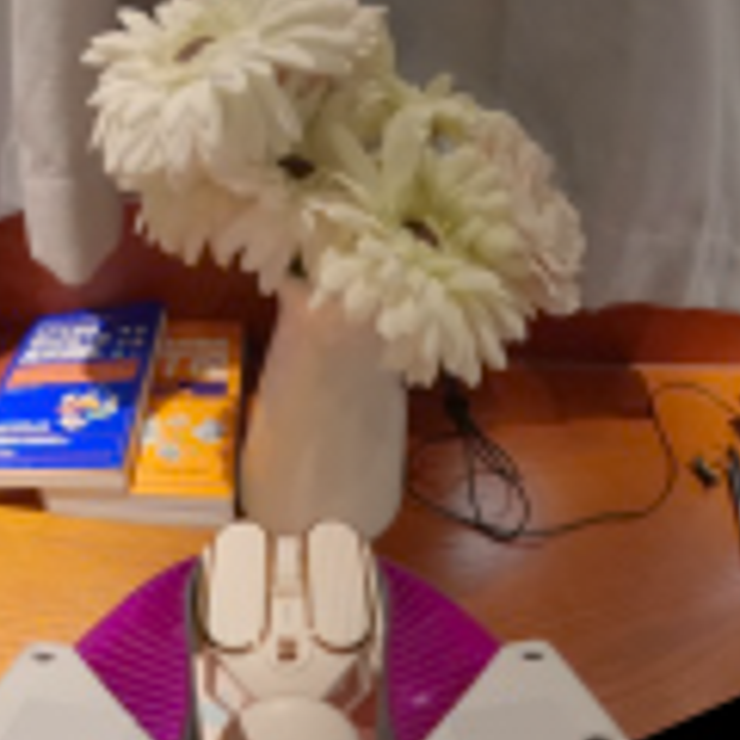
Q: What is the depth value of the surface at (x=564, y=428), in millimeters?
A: The camera is 534 mm from the surface at (x=564, y=428).
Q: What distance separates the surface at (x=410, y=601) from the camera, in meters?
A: Looks like 0.12 m.
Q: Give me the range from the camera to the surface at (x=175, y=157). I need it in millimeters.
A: Its depth is about 157 mm.
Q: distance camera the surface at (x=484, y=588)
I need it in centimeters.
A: Roughly 38 cm.
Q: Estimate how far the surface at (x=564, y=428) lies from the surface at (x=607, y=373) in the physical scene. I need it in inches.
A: Somewhere around 6 in.
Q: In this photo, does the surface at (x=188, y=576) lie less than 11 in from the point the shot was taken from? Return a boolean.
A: True
